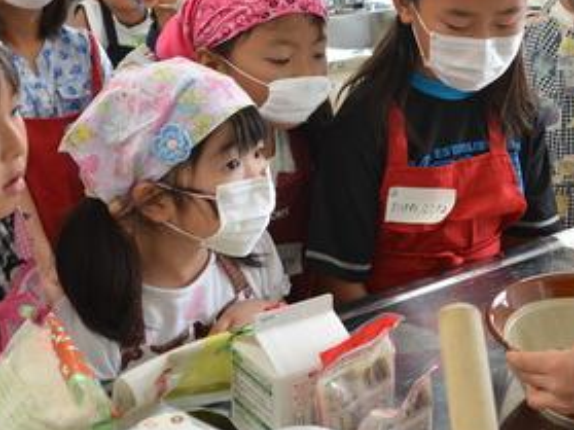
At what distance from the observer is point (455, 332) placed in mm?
682

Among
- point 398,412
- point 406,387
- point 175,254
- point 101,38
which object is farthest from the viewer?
point 101,38

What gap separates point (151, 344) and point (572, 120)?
1.06m

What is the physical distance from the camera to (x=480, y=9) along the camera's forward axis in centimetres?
133

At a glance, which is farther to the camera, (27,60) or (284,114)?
(27,60)

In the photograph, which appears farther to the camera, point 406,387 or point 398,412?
point 406,387

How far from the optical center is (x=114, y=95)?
1.18 m

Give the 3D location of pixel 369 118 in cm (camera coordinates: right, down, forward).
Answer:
(12, -15, 141)

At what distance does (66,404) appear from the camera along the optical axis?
0.77 meters

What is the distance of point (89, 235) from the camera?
1.16m

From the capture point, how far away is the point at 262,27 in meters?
1.47

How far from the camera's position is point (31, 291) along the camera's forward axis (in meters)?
1.19

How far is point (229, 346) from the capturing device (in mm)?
908

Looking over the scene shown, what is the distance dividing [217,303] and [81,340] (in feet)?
0.67

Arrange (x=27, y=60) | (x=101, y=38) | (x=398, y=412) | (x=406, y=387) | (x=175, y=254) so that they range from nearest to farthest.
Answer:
(x=398, y=412) → (x=406, y=387) → (x=175, y=254) → (x=27, y=60) → (x=101, y=38)

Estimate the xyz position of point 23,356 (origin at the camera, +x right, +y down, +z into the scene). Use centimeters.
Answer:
(-21, 11, 81)

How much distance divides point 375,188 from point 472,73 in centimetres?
22

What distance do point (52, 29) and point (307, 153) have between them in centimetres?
81

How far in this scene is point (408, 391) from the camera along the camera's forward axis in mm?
903

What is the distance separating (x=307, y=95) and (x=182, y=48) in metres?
0.24

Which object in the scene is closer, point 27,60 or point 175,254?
point 175,254

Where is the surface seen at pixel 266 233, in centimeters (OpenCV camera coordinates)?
(-3, 3, 144)

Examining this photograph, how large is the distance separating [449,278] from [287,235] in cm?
37
